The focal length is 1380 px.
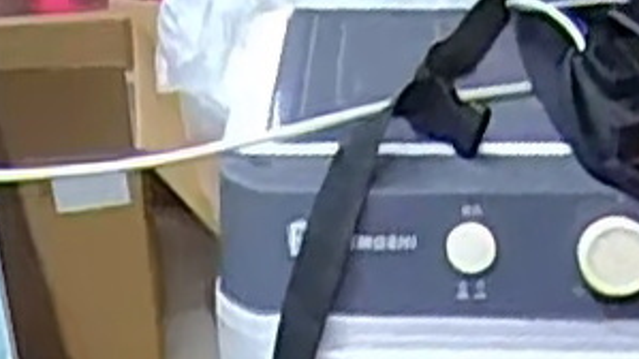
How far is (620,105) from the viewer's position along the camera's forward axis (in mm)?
695

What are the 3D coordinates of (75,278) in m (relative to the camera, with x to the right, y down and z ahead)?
(-0.309, 0.126, 1.751)

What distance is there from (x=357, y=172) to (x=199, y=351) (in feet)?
4.247

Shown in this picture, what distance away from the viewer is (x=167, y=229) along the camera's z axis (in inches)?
71.52

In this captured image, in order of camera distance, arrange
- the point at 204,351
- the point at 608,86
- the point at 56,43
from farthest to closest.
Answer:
the point at 204,351
the point at 56,43
the point at 608,86

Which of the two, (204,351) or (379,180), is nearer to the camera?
(379,180)

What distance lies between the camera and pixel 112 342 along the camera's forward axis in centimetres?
185.5

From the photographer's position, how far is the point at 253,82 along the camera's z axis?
1.080 metres

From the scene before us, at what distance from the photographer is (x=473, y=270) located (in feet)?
2.330

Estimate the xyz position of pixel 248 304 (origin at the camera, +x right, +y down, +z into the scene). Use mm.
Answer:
(-37, 65, 720)

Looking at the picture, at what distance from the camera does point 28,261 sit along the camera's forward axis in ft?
5.512

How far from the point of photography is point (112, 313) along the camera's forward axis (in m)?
1.838

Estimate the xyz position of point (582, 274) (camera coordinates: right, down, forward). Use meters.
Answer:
(0.134, 0.048, 0.696)

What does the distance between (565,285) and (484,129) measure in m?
0.095

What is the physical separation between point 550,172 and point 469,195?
1.92 inches

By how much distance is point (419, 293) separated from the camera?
2.337 feet

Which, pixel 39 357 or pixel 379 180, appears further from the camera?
pixel 39 357

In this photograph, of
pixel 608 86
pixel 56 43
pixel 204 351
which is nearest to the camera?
pixel 608 86

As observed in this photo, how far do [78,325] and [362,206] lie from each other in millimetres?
1147

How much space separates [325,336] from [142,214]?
1.093 m

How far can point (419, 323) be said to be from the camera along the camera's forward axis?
0.715 metres

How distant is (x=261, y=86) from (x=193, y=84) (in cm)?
60.6

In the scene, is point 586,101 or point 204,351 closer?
point 586,101
